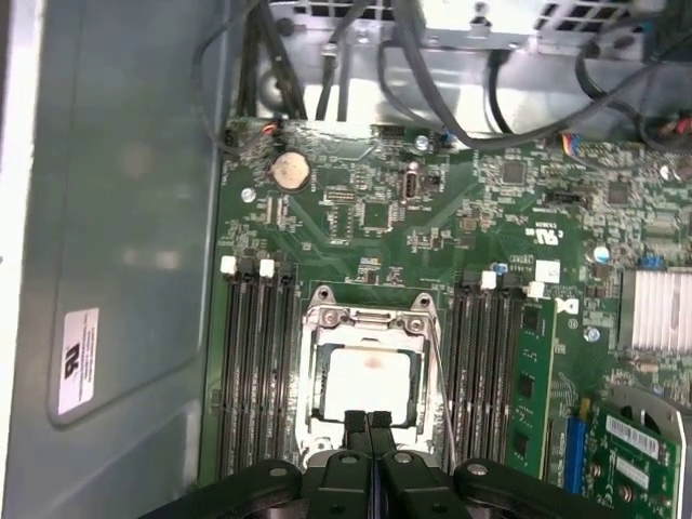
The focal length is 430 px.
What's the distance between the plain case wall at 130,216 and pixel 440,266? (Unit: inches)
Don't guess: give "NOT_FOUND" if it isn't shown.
6
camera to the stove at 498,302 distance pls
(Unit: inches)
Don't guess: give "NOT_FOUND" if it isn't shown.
NOT_FOUND
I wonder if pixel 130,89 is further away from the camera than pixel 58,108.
yes
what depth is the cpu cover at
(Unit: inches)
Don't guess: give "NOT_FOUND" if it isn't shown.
9
